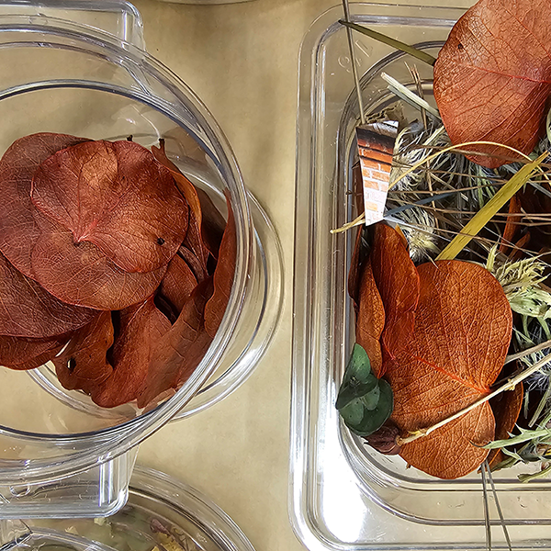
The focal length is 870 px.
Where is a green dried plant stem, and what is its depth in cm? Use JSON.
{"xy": [490, 208], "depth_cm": 31.6}
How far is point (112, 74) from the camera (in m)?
0.346
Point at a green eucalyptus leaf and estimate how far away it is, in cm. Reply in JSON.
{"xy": [356, 377], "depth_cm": 31.5}
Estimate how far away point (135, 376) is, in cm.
34.0
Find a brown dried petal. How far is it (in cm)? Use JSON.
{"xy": [114, 201], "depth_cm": 32.4}
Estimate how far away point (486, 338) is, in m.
0.311
